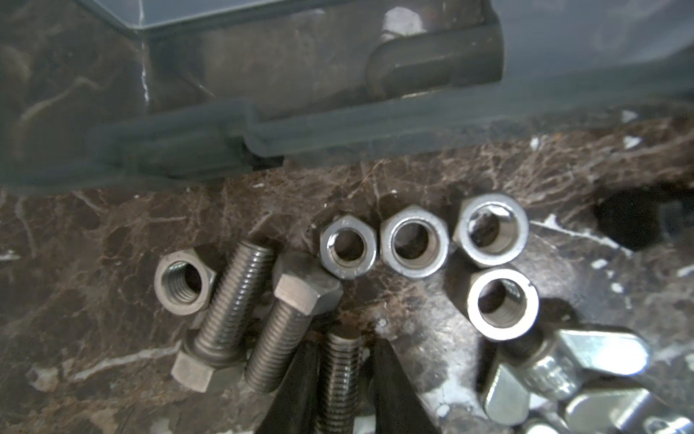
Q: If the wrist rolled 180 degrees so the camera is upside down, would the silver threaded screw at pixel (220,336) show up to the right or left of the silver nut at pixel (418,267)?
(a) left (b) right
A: (b)
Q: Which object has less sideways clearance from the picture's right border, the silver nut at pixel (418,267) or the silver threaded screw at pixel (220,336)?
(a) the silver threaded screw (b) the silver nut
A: (b)
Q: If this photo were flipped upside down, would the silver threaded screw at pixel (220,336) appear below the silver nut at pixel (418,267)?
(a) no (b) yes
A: (a)
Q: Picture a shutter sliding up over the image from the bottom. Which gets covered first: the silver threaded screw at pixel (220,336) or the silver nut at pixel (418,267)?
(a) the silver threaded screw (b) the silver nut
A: (a)
